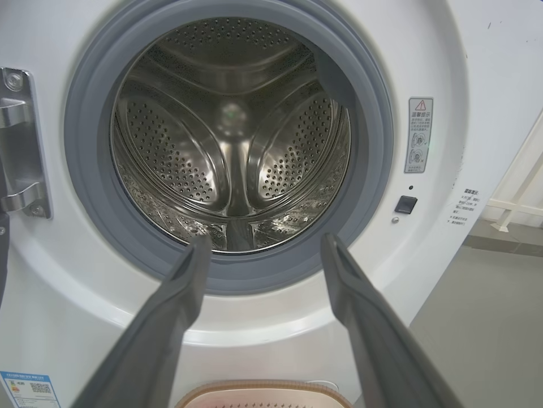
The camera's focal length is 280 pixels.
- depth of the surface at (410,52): 24 cm
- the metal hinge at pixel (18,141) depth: 24 cm
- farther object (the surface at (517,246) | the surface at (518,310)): the surface at (517,246)
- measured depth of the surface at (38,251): 30 cm
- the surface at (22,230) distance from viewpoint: 28 cm
